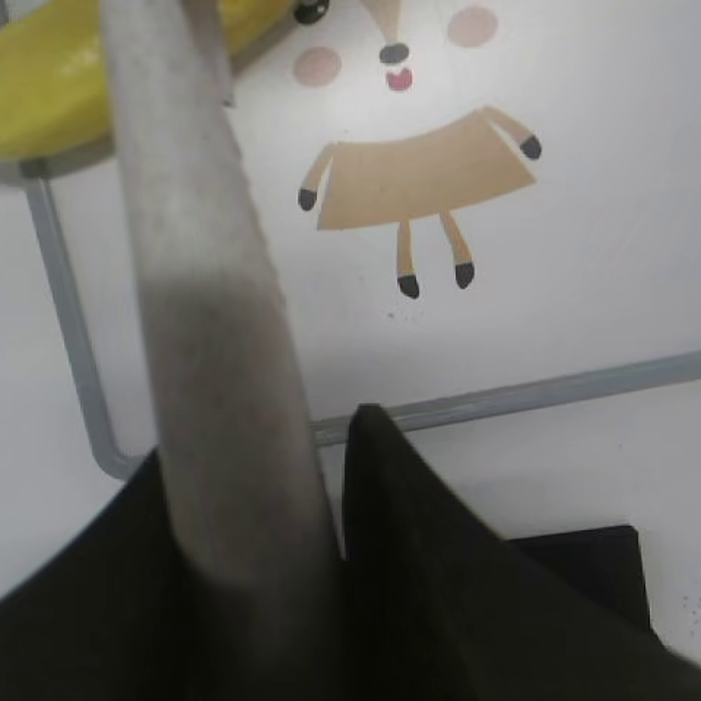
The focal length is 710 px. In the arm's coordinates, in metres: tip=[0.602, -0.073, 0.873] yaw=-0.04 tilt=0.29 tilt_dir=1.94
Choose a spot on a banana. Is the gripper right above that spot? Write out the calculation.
Banana: at (28, 95)
Spot straight below the gripper: (281, 474)
Error right in the image: about -0.070 m
Error up in the image: about 0.072 m
Image right, in the arm's axes = (cos(yaw), sin(yaw)) = (cos(-0.04), sin(-0.04)) = (0.999, -0.040)
Image up, in the arm's axes = (-sin(yaw), cos(yaw)) = (0.040, 0.999)
Move = error right * image right + error up * image up = -0.070 * (0.999, -0.040) + 0.072 * (0.040, 0.999) = (-0.067, 0.075) m
Target = tip + move = (0.602, -0.073) + (-0.067, 0.075) = (0.535, 0.002) m
Length of the move = sqrt((-0.067)^2 + 0.075^2) = 0.101 m
Lined up (within 0.02 m)? 0.101 >= 0.02, so no
